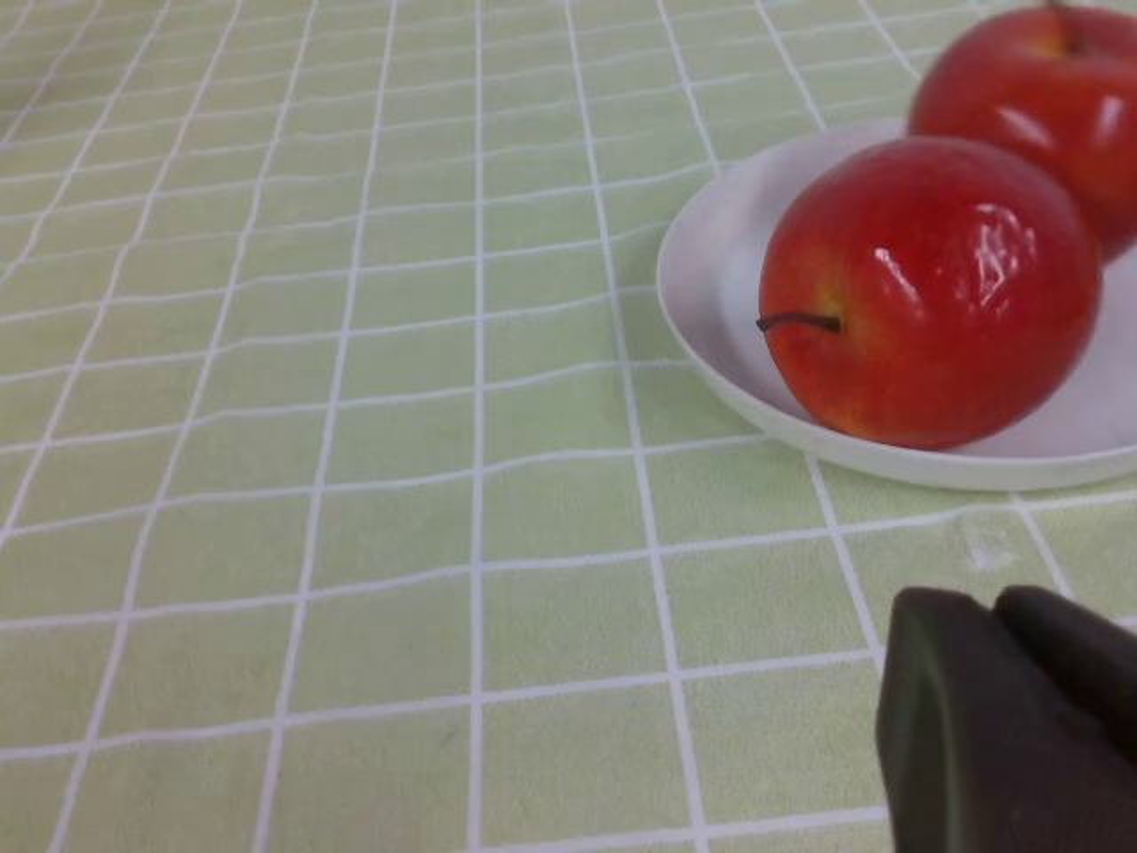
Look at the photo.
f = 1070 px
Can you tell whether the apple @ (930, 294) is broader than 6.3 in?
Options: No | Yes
No
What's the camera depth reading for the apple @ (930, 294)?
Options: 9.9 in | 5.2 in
9.9 in
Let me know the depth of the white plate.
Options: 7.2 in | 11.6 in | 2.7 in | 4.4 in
11.6 in
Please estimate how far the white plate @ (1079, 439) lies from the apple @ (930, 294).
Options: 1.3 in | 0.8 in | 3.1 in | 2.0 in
3.1 in
